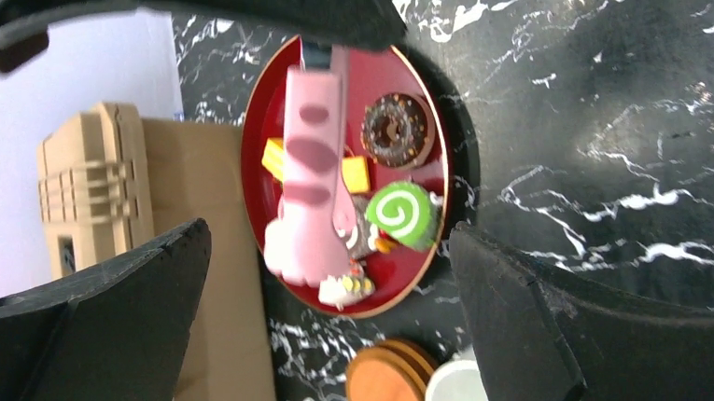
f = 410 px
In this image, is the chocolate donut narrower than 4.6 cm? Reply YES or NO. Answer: NO
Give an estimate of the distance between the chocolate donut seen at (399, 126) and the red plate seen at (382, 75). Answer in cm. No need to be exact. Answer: Roughly 7 cm in a straight line.
